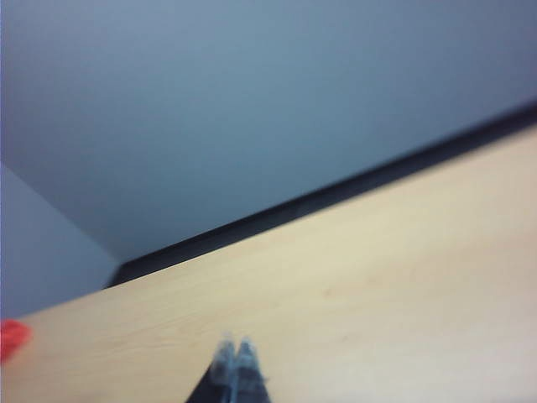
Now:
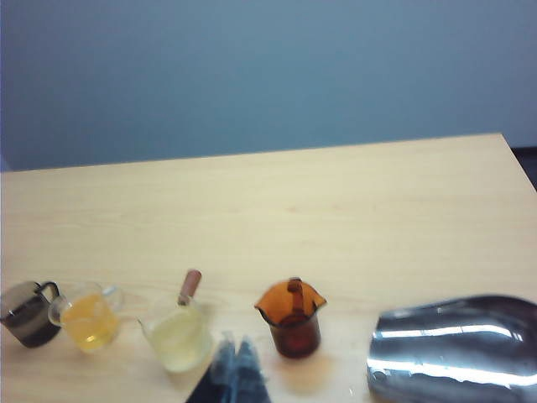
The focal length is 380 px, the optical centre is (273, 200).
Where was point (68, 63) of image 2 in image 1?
[125, 158]
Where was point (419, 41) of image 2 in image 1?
[440, 19]
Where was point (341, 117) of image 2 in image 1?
[385, 122]
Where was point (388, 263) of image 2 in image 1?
[437, 352]
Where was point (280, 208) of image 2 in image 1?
[316, 293]
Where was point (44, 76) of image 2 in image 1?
[110, 175]
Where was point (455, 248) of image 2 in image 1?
[511, 318]
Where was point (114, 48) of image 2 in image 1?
[156, 133]
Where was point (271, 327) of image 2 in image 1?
out of view
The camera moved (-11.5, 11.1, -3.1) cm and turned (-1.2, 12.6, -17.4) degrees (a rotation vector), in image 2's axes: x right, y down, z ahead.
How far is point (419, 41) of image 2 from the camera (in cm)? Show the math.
Same point in image 1: (440, 19)
Lens distortion: small
Corrected for the turn = (440, 19) rotated by (1.2, -12.6, 17.4) degrees = (393, 66)
Parallax in x = 393 - 419 = -26 px
Pixels from centre = 393 - 273 = 120 px
Depth = (focal length * move right - pixels from centre * move ahead) / parallax = (380 * (-11.5) - 120 * (-3.1)) / (-26) = (-4370 - (-372)) / (-26) = -3998 / (-26) = 153.8 cm
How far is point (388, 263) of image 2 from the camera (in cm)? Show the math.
Same point in image 1: (437, 352)
Lens distortion: small
Corrected for the turn = (437, 352) rotated by (1.2, -12.6, 17.4) degrees = (298, 362)
Parallax in y = 362 - 263 = 99 px
Pixels from centre = 362 - 200 = 162 px
Depth = (focal length * move down - pixels from centre * move ahead) / parallax = (380 * 11.1 - 162 * (-3.1)) / 99 = (4218 - (-502.2)) / 99 = 4720.2 / 99 = 47.7 cm
